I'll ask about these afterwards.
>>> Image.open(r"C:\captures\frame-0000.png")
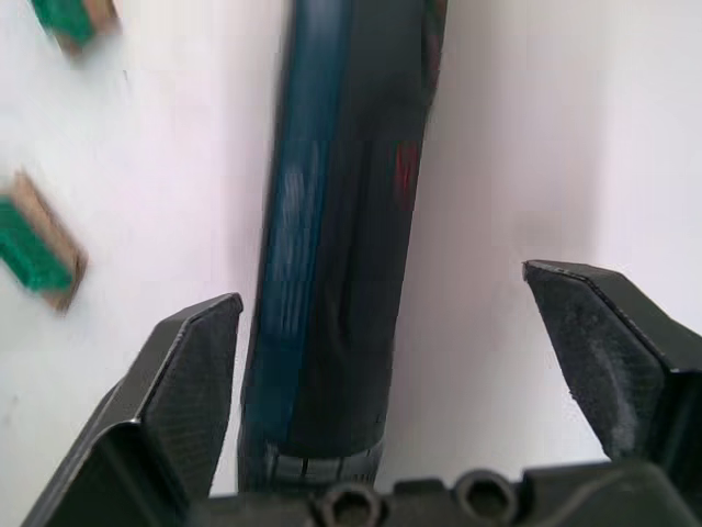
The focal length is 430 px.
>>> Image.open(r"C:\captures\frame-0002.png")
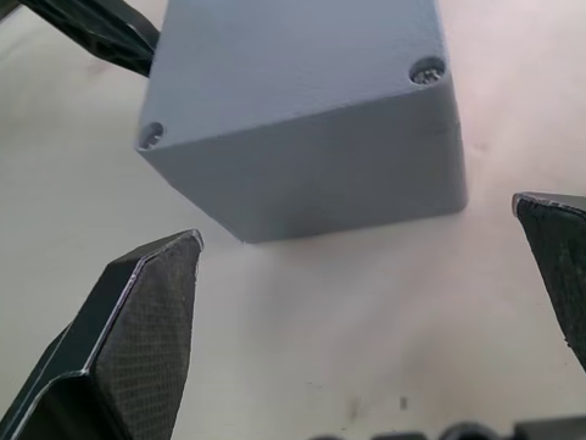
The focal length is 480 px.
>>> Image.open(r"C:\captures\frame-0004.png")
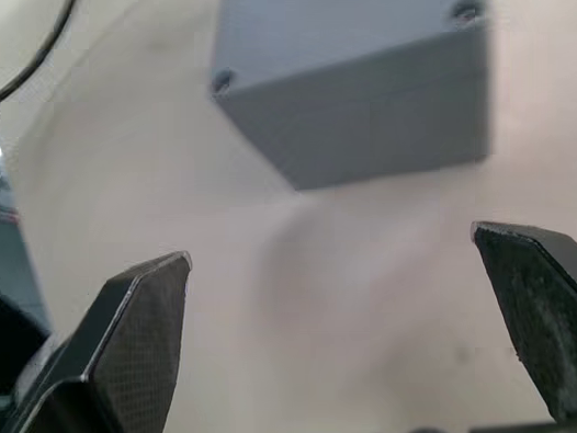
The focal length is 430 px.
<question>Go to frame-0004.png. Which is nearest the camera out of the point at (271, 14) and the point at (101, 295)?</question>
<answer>the point at (101, 295)</answer>
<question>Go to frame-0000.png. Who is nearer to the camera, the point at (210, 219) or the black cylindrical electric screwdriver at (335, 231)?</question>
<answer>the black cylindrical electric screwdriver at (335, 231)</answer>
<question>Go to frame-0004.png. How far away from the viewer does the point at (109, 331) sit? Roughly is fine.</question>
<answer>approx. 7 cm</answer>
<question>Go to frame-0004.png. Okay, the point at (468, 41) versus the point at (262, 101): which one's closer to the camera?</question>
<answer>the point at (468, 41)</answer>
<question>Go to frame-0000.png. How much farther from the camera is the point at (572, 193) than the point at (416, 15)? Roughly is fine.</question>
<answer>approx. 2 cm</answer>
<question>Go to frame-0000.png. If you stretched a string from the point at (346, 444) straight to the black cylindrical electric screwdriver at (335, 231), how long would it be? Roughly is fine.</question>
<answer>approx. 5 cm</answer>
